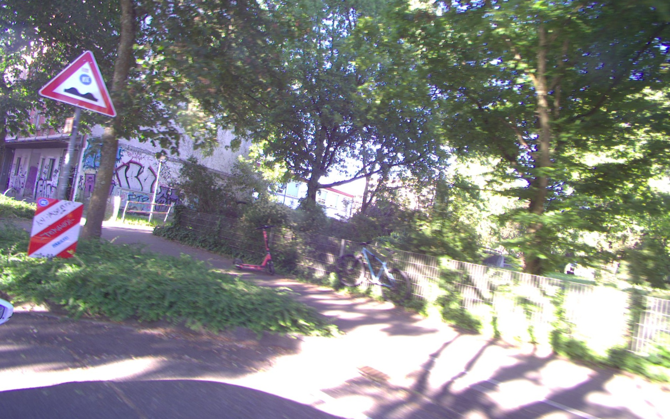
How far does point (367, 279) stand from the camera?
763cm

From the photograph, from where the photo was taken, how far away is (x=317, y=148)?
56.2 feet

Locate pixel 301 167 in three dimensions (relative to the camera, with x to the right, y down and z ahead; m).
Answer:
(-1.53, -2.13, 14.93)

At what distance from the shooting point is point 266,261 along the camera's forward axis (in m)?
8.67

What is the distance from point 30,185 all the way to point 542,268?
32211 mm

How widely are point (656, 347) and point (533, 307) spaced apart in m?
1.94

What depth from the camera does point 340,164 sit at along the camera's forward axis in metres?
16.2

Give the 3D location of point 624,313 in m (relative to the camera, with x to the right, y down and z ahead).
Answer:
(4.70, 1.49, 5.63)

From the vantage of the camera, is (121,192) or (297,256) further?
(121,192)

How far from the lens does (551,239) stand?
7.71 metres

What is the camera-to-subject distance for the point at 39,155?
2530 centimetres

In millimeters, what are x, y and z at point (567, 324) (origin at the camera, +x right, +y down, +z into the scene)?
(4302, 1882, 6409)

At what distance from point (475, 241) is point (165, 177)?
20.5 m

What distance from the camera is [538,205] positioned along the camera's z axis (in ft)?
25.1

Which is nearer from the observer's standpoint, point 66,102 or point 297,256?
point 66,102

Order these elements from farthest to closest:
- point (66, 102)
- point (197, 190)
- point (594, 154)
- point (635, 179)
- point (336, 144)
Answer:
point (336, 144)
point (197, 190)
point (594, 154)
point (635, 179)
point (66, 102)

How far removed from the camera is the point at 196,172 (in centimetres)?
1197

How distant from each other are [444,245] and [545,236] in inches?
86.8

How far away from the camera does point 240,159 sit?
78.8 ft

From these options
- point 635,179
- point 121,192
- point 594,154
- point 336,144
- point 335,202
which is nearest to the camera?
point 635,179

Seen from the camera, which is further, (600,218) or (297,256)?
(297,256)

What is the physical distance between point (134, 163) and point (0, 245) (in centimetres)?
1767

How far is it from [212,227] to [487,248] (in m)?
9.40
